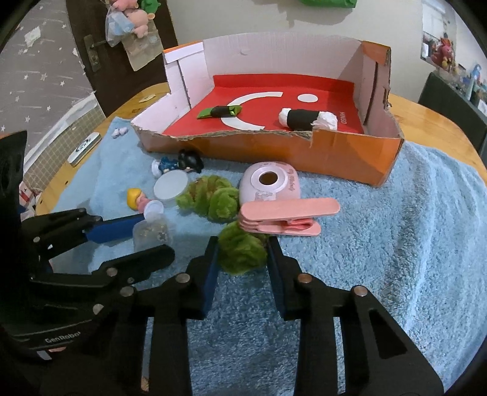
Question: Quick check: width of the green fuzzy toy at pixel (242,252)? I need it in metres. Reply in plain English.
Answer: Something like 0.027 metres.

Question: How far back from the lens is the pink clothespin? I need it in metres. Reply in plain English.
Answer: 0.102 metres.

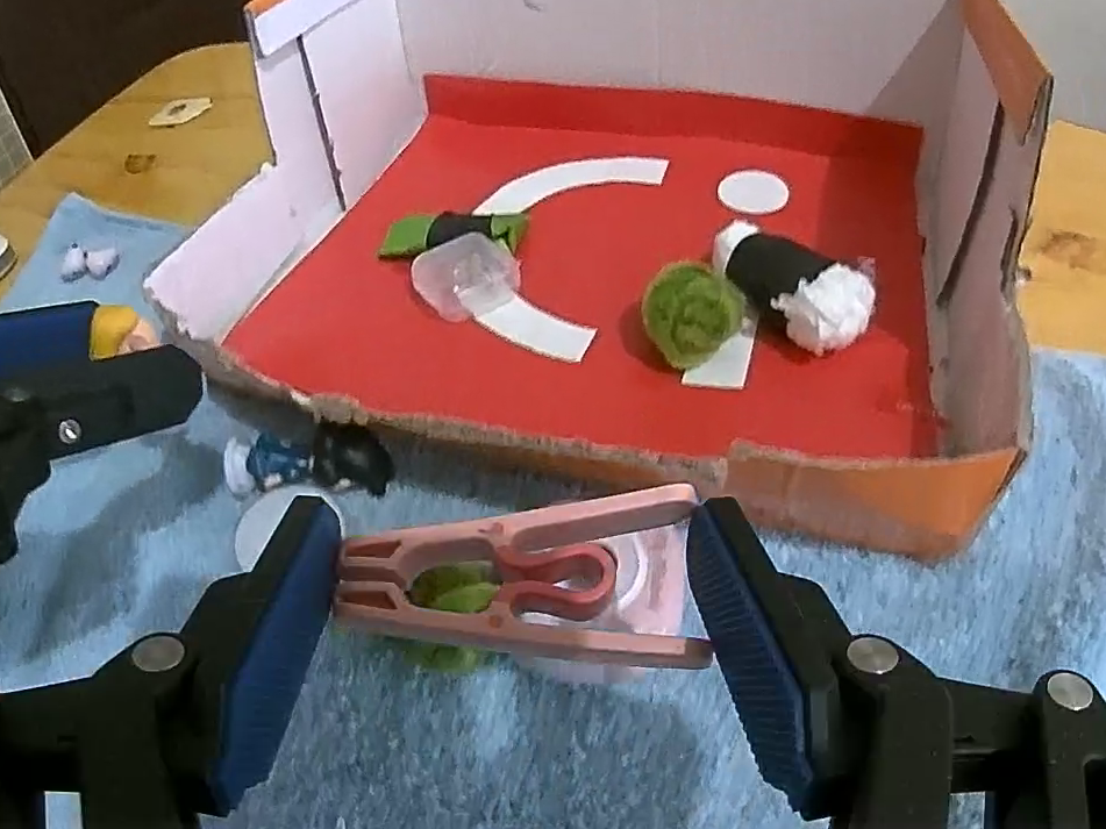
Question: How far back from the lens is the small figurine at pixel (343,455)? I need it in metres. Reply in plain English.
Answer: 0.209 metres.

